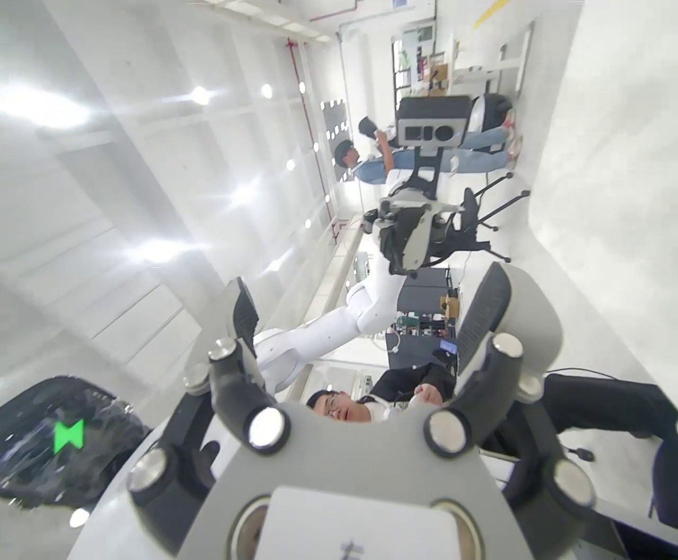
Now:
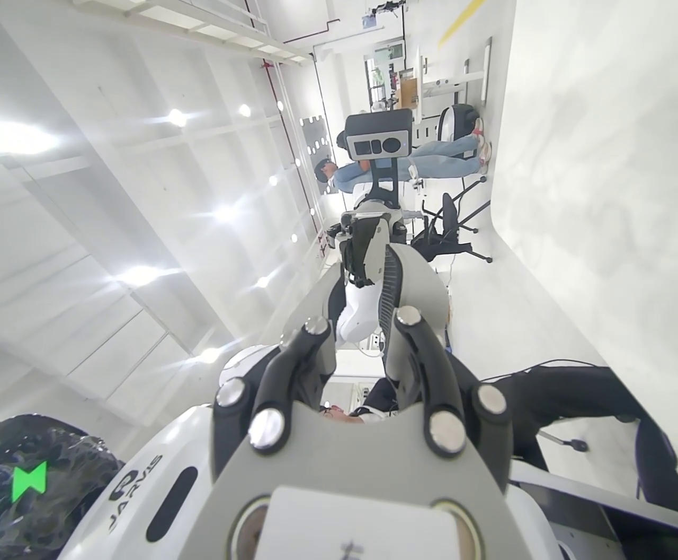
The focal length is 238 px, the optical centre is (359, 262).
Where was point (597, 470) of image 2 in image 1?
[602, 481]
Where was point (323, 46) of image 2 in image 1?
[350, 25]
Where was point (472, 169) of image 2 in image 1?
[499, 164]
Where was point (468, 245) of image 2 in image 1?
[487, 243]
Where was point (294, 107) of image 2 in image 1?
[315, 89]
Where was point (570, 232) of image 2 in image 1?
[631, 240]
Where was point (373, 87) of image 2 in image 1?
[398, 71]
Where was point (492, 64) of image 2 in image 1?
[530, 51]
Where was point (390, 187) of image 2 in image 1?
[429, 178]
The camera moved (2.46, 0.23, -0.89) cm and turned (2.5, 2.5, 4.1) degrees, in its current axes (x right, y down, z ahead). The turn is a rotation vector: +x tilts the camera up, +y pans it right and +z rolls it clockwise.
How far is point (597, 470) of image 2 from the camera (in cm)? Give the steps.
Same point in image 1: (602, 481)
Lens distortion: small
Without the rotation = (602, 481) rotated by (-2.5, -2.5, -4.1) degrees = (606, 473)
Disparity in x = 606 − 597 = 9 px, too small to triangulate
Depth ≈ 111.7 cm
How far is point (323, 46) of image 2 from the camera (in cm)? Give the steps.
Same point in image 1: (350, 25)
Lens distortion: small
Without the rotation = (350, 25) rotated by (-2.5, -2.5, -4.1) degrees = (324, 45)
Disparity in x = 324 − 323 = 1 px, too small to triangulate
Depth ≈ 514.9 cm
